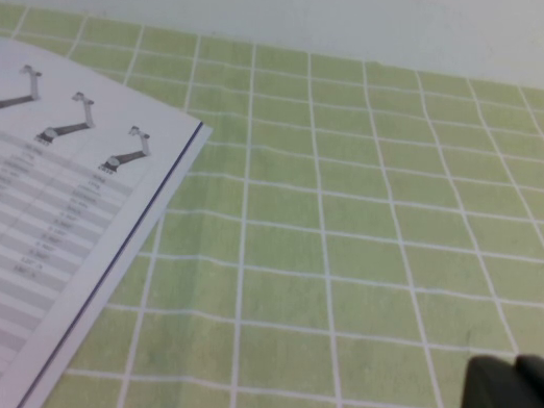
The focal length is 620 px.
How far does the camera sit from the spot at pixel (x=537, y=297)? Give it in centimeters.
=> about 36.3 centimeters
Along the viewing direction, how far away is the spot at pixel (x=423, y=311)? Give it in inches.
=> about 13.3 inches
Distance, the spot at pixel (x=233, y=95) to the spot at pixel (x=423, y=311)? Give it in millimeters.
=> about 236 millimeters
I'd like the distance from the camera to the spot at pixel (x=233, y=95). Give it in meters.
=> about 0.489 meters
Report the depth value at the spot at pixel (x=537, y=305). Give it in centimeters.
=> about 35.8 centimeters
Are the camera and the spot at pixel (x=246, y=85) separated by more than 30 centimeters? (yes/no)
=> yes
